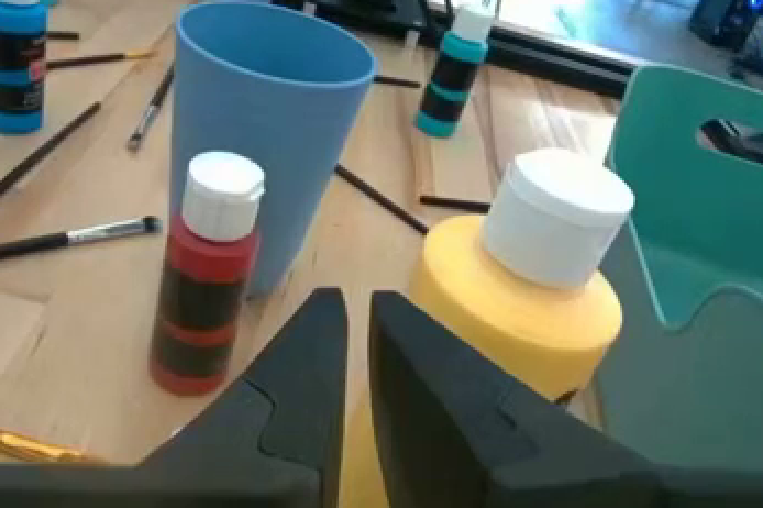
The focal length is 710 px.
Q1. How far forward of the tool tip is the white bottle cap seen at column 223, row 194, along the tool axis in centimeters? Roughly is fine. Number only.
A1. 13

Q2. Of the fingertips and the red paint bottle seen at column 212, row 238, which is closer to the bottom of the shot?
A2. The fingertips

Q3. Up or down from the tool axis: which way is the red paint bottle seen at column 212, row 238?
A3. down

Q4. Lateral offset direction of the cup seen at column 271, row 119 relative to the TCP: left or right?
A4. left

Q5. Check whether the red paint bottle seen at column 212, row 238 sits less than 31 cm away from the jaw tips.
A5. Yes

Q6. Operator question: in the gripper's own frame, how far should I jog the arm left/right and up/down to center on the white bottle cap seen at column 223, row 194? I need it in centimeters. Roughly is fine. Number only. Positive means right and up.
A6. (-4, -2)

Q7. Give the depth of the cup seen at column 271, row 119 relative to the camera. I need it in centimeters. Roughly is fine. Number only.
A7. 27

